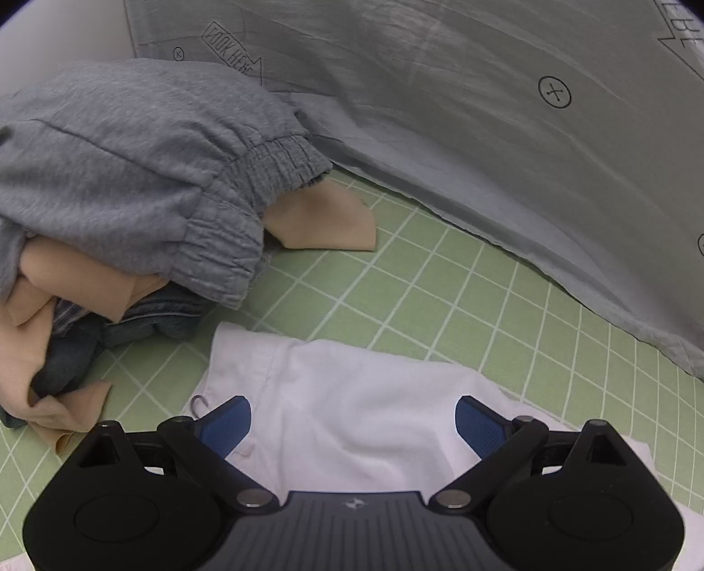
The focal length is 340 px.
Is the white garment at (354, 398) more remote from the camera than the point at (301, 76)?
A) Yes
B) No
B

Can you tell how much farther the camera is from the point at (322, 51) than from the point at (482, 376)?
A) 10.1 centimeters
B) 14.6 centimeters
A

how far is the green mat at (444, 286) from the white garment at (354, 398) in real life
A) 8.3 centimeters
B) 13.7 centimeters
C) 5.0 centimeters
B

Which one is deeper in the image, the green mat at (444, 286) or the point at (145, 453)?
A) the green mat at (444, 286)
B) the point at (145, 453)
A

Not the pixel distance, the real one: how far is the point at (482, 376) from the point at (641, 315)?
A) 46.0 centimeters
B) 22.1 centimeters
B

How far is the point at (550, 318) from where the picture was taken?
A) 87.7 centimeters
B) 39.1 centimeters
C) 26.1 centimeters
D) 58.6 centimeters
C

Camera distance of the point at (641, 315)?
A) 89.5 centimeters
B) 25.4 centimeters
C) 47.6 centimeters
B

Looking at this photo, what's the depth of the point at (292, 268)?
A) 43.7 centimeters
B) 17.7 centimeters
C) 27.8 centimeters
C

